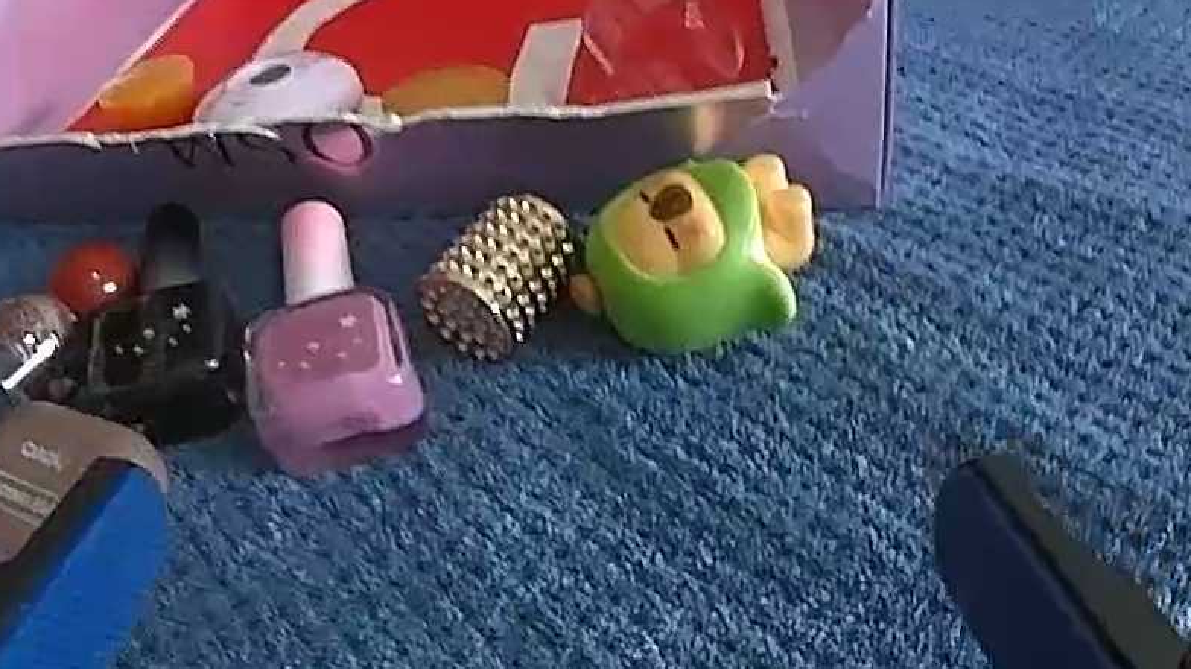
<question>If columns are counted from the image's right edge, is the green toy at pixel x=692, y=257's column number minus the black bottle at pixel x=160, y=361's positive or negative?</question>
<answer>Negative</answer>
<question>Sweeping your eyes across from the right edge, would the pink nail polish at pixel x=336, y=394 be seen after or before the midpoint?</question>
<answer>After</answer>
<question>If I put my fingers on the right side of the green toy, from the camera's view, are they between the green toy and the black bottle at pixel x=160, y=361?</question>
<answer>No</answer>
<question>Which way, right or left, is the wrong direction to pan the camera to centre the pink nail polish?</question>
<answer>Right</answer>
